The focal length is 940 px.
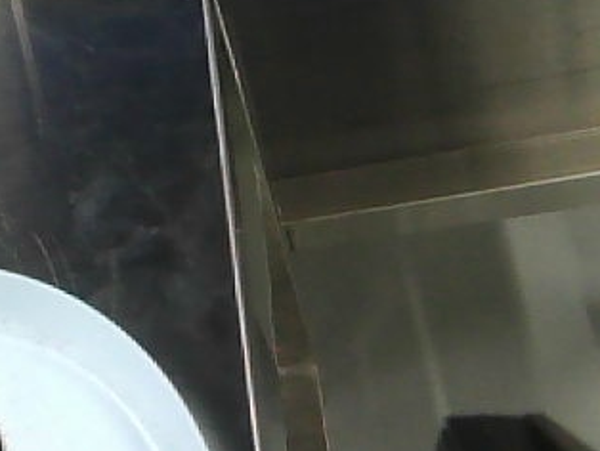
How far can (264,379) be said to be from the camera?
28.0 centimetres

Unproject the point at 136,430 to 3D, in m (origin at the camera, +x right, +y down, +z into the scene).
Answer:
(-0.044, 0.056, 0.254)

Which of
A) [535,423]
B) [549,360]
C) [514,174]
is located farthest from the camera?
[549,360]

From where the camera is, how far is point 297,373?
943 millimetres

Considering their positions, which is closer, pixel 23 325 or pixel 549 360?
pixel 23 325

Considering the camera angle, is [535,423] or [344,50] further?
[344,50]

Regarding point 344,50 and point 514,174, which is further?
point 344,50

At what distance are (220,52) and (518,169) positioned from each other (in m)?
0.447

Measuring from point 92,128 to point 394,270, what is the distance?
2.802 feet

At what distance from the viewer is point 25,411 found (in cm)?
26.2

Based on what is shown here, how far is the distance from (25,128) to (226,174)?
7.2 cm

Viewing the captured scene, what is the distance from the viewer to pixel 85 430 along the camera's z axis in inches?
10.14

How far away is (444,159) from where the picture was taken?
29.35 inches

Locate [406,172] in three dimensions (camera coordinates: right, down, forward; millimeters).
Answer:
(81, -41, 743)

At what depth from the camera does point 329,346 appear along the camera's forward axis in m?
1.104

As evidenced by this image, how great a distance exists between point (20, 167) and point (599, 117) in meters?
0.567

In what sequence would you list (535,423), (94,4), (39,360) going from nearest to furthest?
(535,423) < (39,360) < (94,4)

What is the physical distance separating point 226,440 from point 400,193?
1.611ft

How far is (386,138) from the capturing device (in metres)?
0.778

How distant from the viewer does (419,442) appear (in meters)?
1.042

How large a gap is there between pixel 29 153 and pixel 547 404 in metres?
0.851

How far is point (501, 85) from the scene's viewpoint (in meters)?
0.791

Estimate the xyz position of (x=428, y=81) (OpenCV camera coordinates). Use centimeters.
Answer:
(10.5, -11.9, 80.1)
